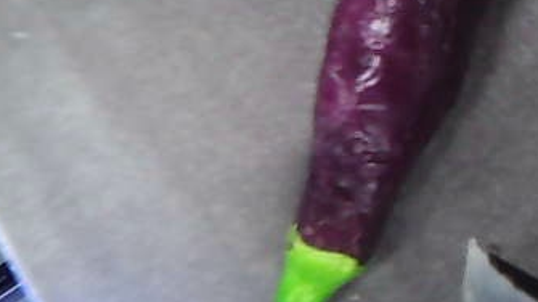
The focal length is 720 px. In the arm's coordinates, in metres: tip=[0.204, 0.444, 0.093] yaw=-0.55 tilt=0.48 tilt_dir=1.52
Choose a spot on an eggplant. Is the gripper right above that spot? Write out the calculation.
Eggplant: pixel (407, 34)
Spot straight below the gripper: (289, 229)
Gap right in the image ≈ 0.033 m
Gap up in the image ≈ 0.052 m
Image right, in the arm's axes = (cos(yaw), sin(yaw)) = (cos(-0.55), sin(-0.55)) = (0.853, -0.523)
Image up, in the arm's axes = (-sin(yaw), cos(yaw)) = (0.523, 0.853)
Move = gap right × image right + gap up × image up = 0.033 × (0.853, -0.523) + 0.052 × (0.523, 0.853) = (0.055, 0.027) m
New position = tip + move = (0.204, 0.444) + (0.055, 0.027) = (0.259, 0.471) m
Distance to move = √(0.055² + 0.027²) = 0.061 m
Lined up (within 0.02 m)? 0.061 ≥ 0.02, so no
